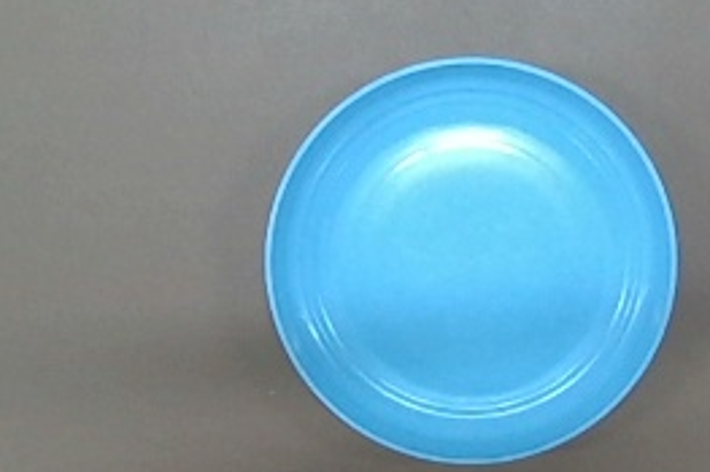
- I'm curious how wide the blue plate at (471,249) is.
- The blue plate at (471,249): about 19.7 centimeters.
